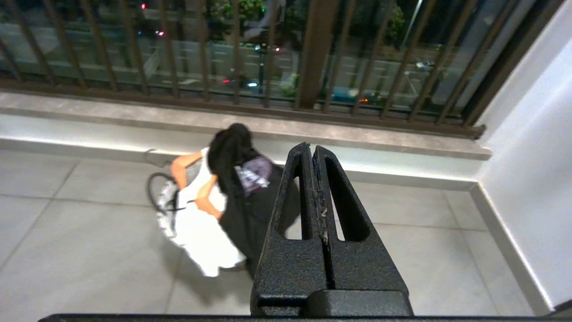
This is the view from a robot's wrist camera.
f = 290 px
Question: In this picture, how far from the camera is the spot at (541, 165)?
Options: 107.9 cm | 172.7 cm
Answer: 107.9 cm

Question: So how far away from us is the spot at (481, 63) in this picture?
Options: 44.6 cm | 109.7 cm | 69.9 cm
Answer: 109.7 cm

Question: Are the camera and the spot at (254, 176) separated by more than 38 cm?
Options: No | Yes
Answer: Yes

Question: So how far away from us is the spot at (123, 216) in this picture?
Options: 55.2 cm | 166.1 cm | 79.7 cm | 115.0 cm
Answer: 115.0 cm

